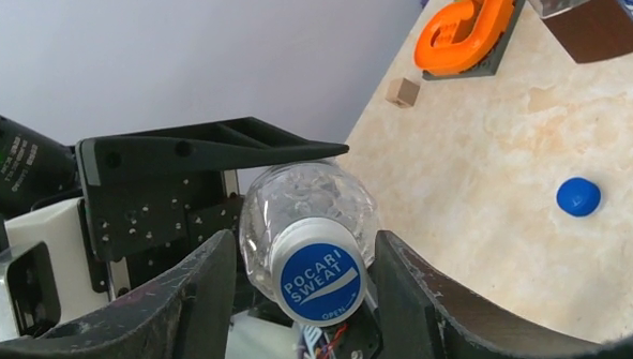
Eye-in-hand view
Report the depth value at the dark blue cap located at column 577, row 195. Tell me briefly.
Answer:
Maybe 0.357 meters.
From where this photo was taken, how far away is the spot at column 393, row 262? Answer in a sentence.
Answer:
Its depth is about 0.114 meters.
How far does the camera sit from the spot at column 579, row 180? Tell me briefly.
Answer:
Estimated at 0.362 meters.
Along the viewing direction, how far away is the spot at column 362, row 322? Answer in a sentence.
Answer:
It's roughly 0.535 meters from the lens.
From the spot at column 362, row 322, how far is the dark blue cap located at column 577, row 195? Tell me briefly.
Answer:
About 0.278 meters.
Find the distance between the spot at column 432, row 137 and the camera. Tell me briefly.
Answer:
Looks like 0.571 meters.
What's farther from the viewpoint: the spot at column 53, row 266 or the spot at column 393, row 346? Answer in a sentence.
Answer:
It's the spot at column 53, row 266.
